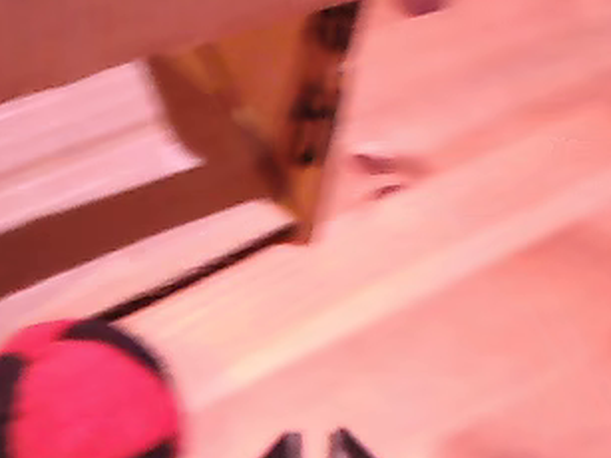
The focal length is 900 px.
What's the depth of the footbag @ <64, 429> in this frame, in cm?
roughly 21.3 cm
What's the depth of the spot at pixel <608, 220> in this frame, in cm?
roughly 36.2 cm
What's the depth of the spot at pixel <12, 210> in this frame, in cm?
roughly 27.9 cm
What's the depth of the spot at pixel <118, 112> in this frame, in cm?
roughly 30.3 cm
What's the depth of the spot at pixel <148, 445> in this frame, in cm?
roughly 22.1 cm
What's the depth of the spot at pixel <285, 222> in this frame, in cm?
roughly 32.2 cm
